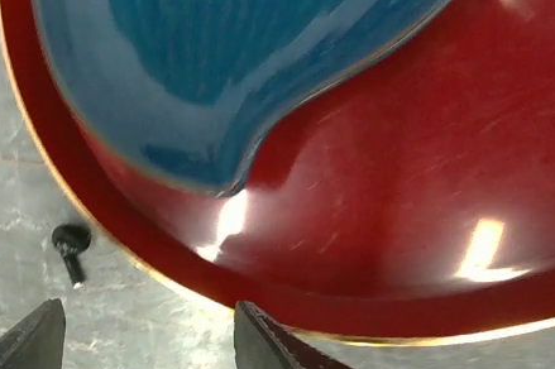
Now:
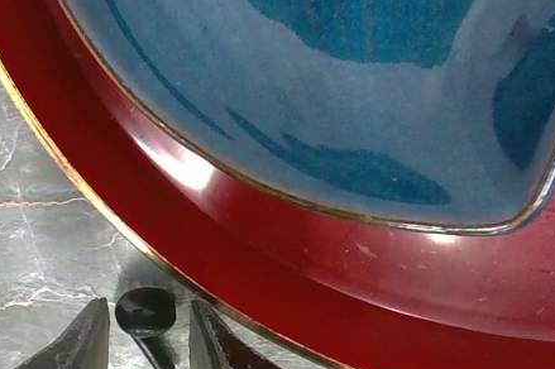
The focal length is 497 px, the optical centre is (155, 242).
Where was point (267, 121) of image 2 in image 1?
[127, 123]
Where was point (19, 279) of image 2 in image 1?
[6, 211]
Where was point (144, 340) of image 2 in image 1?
[68, 258]
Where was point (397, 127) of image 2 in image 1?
[184, 134]
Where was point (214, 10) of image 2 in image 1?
[115, 64]
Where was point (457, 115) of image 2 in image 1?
[210, 132]
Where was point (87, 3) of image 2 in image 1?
[55, 50]
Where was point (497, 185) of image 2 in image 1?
[223, 169]
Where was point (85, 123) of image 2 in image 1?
[53, 115]
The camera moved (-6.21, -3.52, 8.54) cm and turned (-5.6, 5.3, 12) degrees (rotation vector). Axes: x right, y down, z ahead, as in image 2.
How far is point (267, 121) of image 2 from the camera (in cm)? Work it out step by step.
In image 1: (127, 123)
Lens distortion: small
Without the rotation = (127, 123) rotated by (5.6, -5.3, -12) degrees = (49, 83)
Parallax in x = 49 - 267 = -218 px
Pixels from centre = 49 - 155 = -106 px
Depth = (focal length * move right - pixels from centre * move ahead) / parallax = (497 * (-6.21) - (-106) * 8.54) / (-218) = (-3086.37 - (-905.24)) / (-218) = -2181.13 / (-218) = 10.0 cm
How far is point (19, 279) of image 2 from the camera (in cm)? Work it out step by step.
In image 1: (6, 211)
Lens distortion: small
Without the rotation = (6, 211) rotated by (5.6, -5.3, -12) degrees = (-55, 198)
Parallax in y = 198 - 279 = -81 px
Pixels from centre = 198 - 242 = -44 px
Depth = (focal length * move down - pixels from centre * move ahead) / parallax = (497 * (-3.52) - (-44) * 8.54) / (-81) = (-1749.44 - (-375.76)) / (-81) = -1373.68 / (-81) = 17.0 cm
